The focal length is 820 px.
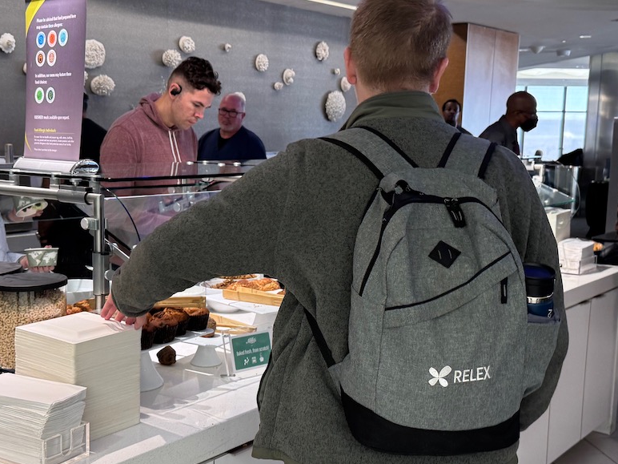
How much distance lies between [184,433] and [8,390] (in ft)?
1.32

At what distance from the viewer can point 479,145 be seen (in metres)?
1.51

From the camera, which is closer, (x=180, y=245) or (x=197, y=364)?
(x=180, y=245)

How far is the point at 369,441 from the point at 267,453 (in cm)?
24

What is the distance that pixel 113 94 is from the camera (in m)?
7.07

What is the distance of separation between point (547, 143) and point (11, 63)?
18.4m

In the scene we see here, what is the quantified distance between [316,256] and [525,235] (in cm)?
42

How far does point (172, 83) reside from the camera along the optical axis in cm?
374

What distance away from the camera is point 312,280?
142 cm

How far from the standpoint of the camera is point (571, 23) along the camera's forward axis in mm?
10408

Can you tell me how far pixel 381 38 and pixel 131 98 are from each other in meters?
6.10

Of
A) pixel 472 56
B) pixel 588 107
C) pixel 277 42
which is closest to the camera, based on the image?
pixel 277 42

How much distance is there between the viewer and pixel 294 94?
30.9 feet

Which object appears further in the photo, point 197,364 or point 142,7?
point 142,7

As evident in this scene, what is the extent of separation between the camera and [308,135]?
31.9 ft

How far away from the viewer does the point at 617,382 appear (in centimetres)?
444

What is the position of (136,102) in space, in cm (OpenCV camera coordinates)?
(-154, -115, 729)

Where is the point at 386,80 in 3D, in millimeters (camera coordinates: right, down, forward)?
(135, -268, 1494)

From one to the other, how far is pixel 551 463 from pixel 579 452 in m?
0.31

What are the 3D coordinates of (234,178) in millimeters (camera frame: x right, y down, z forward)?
(-226, -161, 2483)

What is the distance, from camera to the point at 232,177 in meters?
2.45

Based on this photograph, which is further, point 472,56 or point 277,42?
point 472,56

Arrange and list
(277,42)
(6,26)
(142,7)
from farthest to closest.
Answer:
(277,42) > (142,7) > (6,26)
